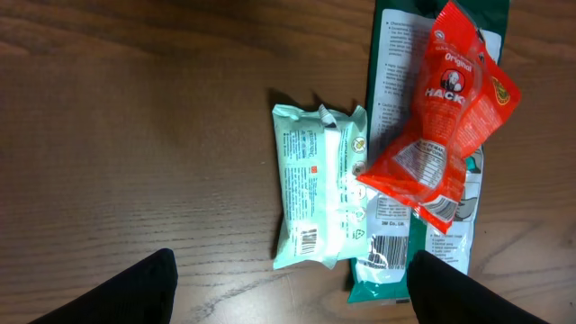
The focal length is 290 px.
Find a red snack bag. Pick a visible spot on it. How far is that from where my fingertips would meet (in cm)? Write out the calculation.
Where the fingertips would meet: at (287, 265), depth: about 9.5 cm
Red snack bag: at (466, 94), depth: about 21.2 cm
Ahead = object depth - fingertip depth = 21.2 - 9.5 = 11.7 cm
Right of the fingertips: about 13.0 cm
Down from the fingertips: about -8.3 cm
Total distance = sqrt(ahead^2 + right^2 + down^2) = sqrt(11.7^2 + 13.0^2 + (-8.3)^2) = 19.4 cm
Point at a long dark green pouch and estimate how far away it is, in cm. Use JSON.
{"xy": [400, 235], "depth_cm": 26.4}
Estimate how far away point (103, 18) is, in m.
0.196
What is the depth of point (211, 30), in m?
0.216
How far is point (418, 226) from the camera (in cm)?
26.8
